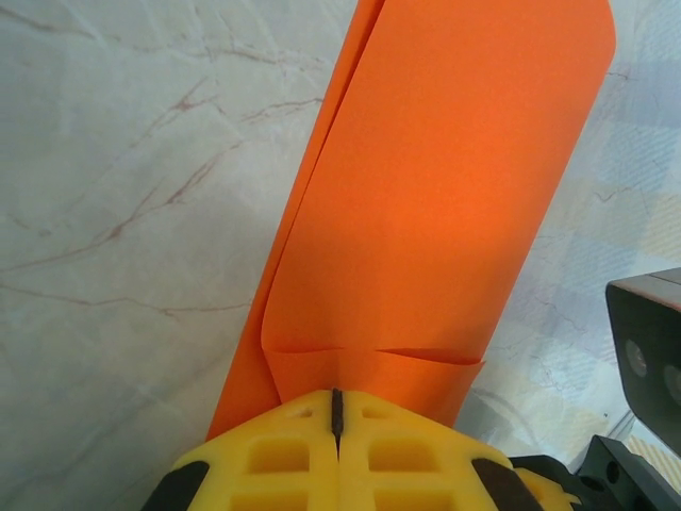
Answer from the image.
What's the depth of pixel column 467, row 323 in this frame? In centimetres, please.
12.4 centimetres
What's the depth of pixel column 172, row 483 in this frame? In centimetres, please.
5.7 centimetres
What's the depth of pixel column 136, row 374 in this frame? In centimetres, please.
6.1 centimetres
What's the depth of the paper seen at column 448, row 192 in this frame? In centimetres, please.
9.8 centimetres
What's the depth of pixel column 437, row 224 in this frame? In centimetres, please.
9.9 centimetres
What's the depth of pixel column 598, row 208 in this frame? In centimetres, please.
18.3 centimetres
